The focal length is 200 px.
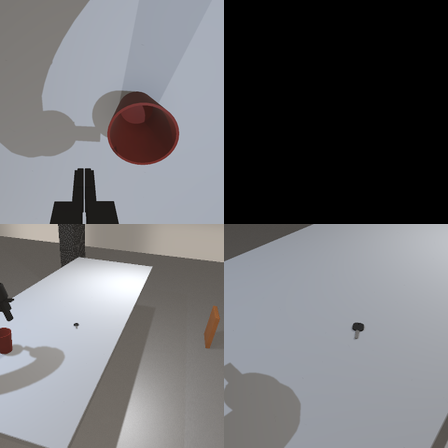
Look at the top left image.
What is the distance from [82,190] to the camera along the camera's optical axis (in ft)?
0.476

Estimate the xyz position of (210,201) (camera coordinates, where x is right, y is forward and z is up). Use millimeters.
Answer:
(172, 377, -159)

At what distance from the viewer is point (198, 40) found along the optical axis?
0.935 feet

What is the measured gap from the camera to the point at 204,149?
34.1cm

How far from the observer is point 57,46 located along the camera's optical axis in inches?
11.48

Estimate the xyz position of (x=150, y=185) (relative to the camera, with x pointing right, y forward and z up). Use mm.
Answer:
(68, 371, -133)

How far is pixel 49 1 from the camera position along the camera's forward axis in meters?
0.270

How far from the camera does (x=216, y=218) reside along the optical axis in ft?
1.275

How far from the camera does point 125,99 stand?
0.884ft

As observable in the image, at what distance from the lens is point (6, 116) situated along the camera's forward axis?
1.102ft

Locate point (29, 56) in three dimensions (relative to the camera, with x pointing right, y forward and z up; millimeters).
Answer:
(-132, 297, 89)

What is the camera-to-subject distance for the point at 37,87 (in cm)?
31.5
